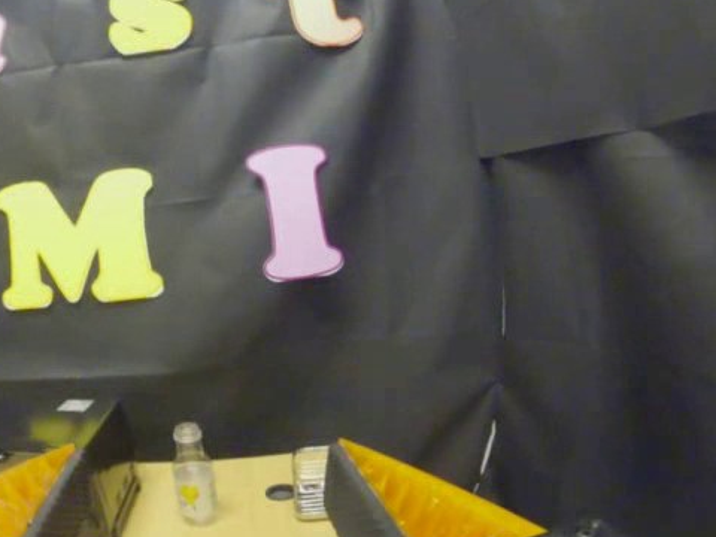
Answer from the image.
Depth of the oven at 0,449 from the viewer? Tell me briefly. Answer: It's roughly 45 cm from the lens.
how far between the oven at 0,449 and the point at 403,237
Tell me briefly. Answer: About 87 cm, straight-line.
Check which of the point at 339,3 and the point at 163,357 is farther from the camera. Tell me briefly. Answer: The farther one is the point at 339,3.
